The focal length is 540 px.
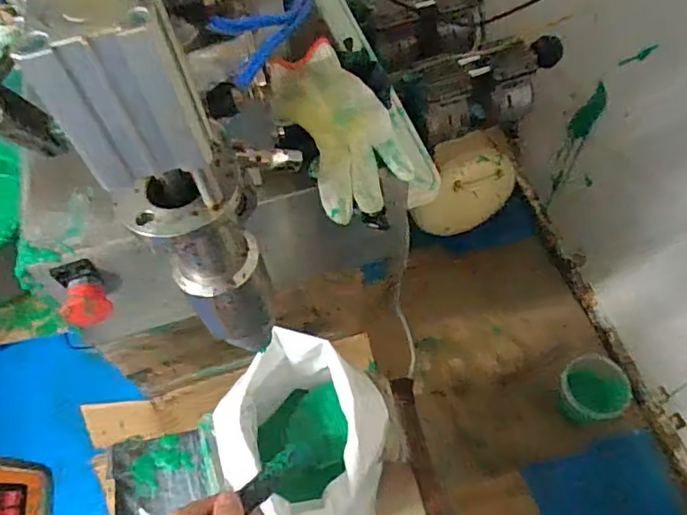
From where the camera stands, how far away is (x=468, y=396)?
4.187 feet

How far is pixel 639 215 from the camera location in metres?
1.168

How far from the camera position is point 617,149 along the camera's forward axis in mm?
1184

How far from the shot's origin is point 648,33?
1.014m

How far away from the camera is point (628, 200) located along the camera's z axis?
119.0cm

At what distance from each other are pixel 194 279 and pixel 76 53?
13.6 centimetres

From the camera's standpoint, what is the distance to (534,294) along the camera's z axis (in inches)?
56.94

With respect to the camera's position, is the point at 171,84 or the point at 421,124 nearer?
the point at 171,84

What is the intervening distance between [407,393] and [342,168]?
0.363 m

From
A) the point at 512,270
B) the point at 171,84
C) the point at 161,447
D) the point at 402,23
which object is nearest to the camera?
the point at 171,84

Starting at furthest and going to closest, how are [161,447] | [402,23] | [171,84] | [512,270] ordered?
[512,270], [402,23], [161,447], [171,84]

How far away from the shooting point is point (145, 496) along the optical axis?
685 mm

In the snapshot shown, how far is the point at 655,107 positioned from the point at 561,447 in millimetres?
733

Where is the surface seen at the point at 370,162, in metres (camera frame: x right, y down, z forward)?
(0.023, -0.082, 0.465)

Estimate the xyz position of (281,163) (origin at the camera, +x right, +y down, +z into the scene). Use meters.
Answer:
(-0.036, -0.054, 0.311)

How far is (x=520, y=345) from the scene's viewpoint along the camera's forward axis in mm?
1342

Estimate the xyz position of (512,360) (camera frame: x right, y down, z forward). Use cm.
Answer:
(41.3, 25.2, 132.6)

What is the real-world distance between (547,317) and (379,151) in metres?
1.091

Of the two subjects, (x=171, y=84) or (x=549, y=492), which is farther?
(x=549, y=492)

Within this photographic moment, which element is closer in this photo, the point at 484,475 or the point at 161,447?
the point at 161,447

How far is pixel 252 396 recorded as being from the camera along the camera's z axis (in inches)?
20.68

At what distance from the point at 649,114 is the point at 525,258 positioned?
515 mm

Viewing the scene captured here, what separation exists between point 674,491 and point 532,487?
0.275 m
